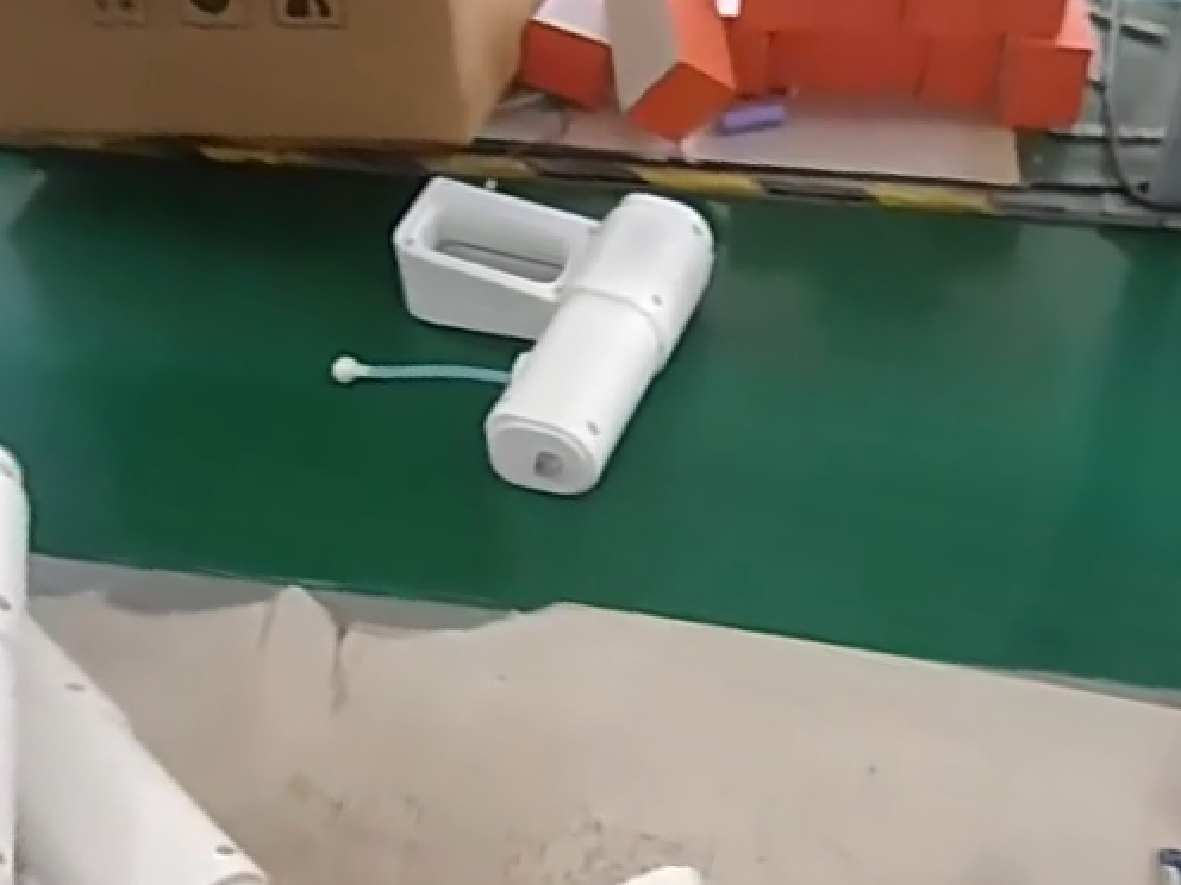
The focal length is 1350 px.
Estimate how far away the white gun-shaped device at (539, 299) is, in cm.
79.0
